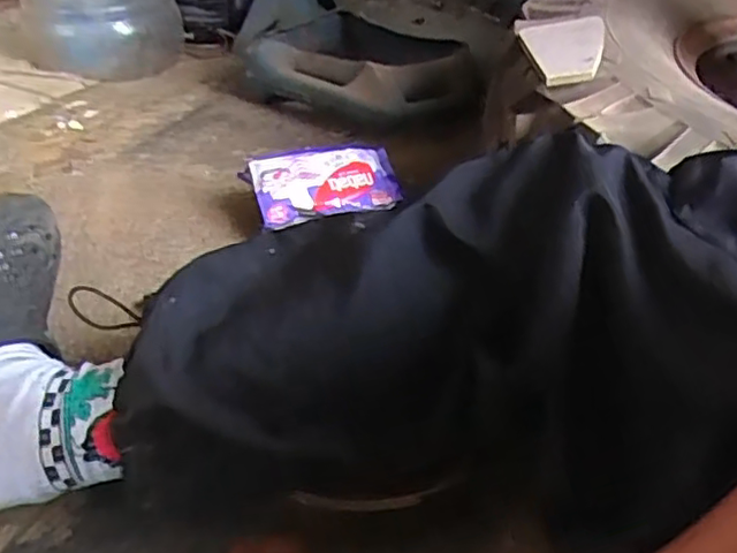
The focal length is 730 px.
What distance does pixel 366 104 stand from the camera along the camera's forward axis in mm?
917

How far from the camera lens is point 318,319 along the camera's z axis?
0.465 m

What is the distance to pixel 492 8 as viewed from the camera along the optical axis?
1332 millimetres

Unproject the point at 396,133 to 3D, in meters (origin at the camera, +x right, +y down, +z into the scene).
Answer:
(0.036, -0.181, 0.925)

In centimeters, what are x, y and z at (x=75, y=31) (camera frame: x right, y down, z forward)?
(-39.9, -33.3, 99.6)

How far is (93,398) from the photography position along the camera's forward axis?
0.466 metres

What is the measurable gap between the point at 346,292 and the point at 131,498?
19.1 cm

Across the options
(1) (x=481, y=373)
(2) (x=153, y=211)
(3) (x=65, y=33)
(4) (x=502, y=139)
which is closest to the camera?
(1) (x=481, y=373)

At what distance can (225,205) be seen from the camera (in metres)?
0.818

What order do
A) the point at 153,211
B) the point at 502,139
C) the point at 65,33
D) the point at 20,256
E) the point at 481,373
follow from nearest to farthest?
the point at 481,373 → the point at 20,256 → the point at 502,139 → the point at 153,211 → the point at 65,33

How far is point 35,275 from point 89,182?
12.07 inches

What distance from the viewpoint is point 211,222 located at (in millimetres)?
780

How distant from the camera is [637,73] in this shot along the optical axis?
0.625 meters

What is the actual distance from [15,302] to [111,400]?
0.122 metres

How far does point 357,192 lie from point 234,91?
35.3 centimetres

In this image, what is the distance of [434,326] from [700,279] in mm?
157

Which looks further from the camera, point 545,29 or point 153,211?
point 153,211

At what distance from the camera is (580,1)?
30.47 inches

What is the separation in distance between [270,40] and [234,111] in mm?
105

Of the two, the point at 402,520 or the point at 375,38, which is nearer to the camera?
the point at 402,520

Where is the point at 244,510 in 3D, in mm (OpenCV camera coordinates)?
(-81, 152, 476)

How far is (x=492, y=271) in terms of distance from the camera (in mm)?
458

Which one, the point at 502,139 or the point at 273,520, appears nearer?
the point at 273,520
